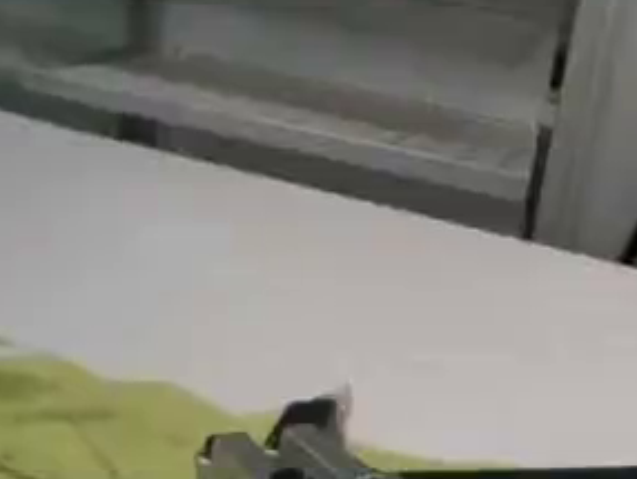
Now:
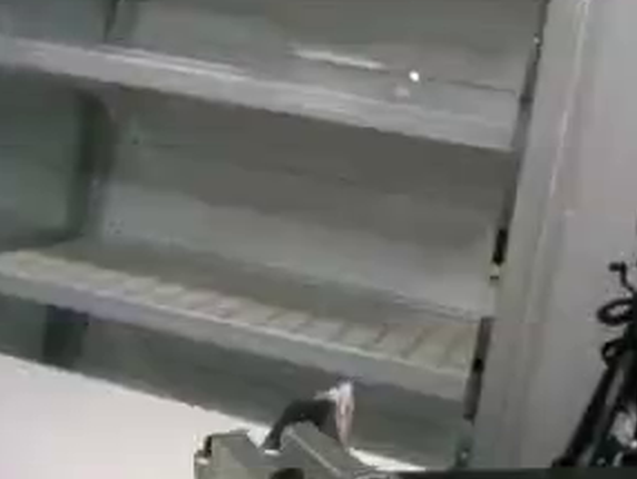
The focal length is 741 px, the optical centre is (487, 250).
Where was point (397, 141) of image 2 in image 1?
out of view
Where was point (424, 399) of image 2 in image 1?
[485, 201]
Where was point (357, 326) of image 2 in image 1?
[417, 134]
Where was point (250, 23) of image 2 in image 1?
out of view
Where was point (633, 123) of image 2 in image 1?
out of view
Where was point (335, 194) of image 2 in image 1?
[391, 6]
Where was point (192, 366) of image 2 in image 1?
hidden
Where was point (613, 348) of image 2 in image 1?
out of view
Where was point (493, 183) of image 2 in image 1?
out of view
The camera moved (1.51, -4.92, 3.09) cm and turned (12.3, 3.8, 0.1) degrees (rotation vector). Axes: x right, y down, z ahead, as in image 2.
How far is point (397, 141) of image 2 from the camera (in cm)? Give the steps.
Match in image 1: out of view, so can't triangulate
Estimated depth ≈ 143.6 cm
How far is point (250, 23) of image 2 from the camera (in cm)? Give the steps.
Match in image 1: out of view, so can't triangulate
Estimated depth ≈ 148.8 cm
